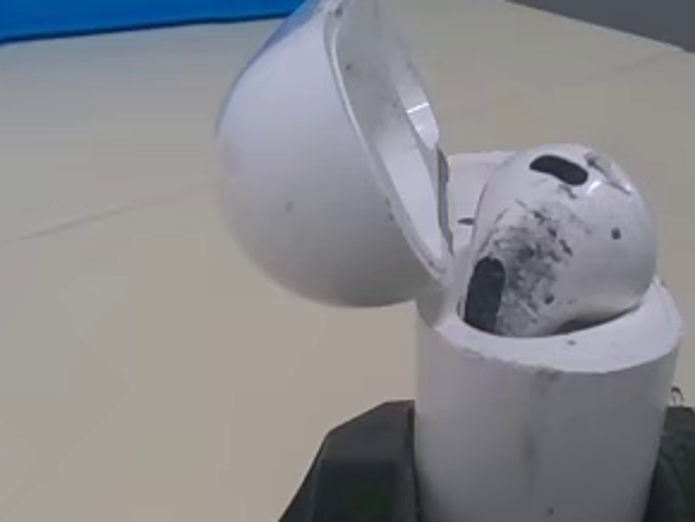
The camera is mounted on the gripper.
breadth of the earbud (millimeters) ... 14
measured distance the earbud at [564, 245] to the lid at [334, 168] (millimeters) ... 17
